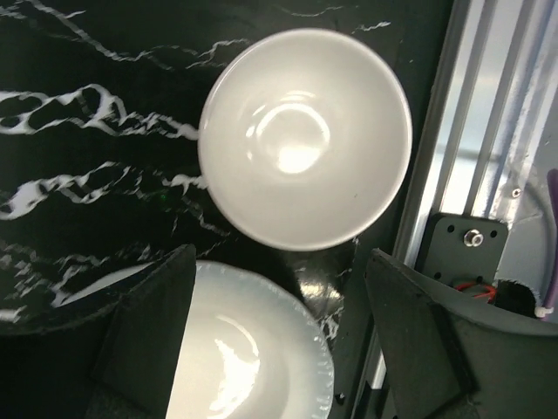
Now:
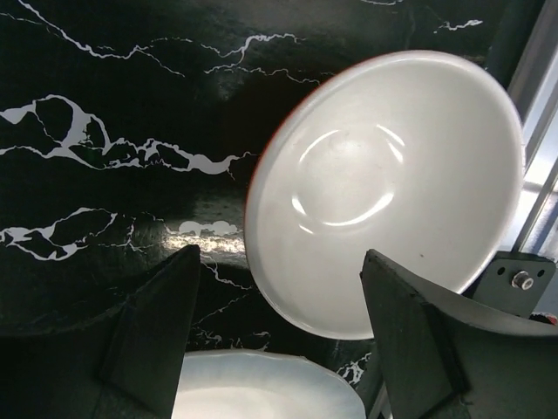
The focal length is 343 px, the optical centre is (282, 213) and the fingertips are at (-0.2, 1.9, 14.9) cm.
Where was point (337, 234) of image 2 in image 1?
[290, 180]
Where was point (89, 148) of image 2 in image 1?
[110, 121]
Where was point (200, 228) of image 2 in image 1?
[189, 180]
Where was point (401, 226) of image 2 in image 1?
[337, 173]
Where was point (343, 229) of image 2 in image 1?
[294, 176]
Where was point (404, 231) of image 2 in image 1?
[339, 177]
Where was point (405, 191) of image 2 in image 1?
[337, 146]
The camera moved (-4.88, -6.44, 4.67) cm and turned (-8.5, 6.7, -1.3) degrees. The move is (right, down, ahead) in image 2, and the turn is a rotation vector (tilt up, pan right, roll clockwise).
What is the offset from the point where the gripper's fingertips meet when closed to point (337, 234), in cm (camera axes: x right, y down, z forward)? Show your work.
In image 1: (290, 180)
Lens distortion: small
With the camera's turn undone = (290, 180) rotated by (8.5, -6.7, 1.3) degrees = (251, 127)
Shift in y = 127 - 234 = -107 px
Pixels from centre = 127 - 213 = -86 px
Depth = (focal length * move down - pixels from centre * move ahead) / shift = (343 * (-6.44) - (-86) * 4.67) / (-107) = (-2208.92 - (-401.62)) / (-107) = -1807.3 / (-107) = 16.9 cm
Right of the camera = (x - centre x) * depth / focal length = (337 - 282) * 16.9 / 343 = 2.7 cm
Down from the camera = (y - centre y) * depth / focal length = (234 - 213) * 16.9 / 343 = 1.0 cm
From the fingertips = (right, down, depth) - fingertips = (2.7, 1.0, 16.9) - (-0.2, 1.9, 14.9) = (2.9, -0.9, 2.0) cm
Between the fingers? no
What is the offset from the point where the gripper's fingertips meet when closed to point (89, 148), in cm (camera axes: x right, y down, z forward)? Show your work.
In image 1: (110, 121)
Lens distortion: small
With the camera's turn undone = (110, 121) rotated by (8.5, -6.7, 1.3) degrees = (48, 50)
Shift in y = 50 - 148 = -98 px
Pixels from centre = 50 - 213 = -163 px
Depth = (focal length * move down - pixels from centre * move ahead) / shift = (343 * (-6.44) - (-163) * 4.67) / (-98) = (-2208.92 - (-761.21)) / (-98) = -1447.71 / (-98) = 14.8 cm
Right of the camera = (x - centre x) * depth / focal length = (89 - 282) * 14.8 / 343 = -8.3 cm
Down from the camera = (y - centre y) * depth / focal length = (148 - 213) * 14.8 / 343 = -2.8 cm
From the fingertips = (right, down, depth) - fingertips = (-8.3, -2.8, 14.8) - (-0.2, 1.9, 14.9) = (-8.1, -4.7, -0.1) cm
Between the fingers? no
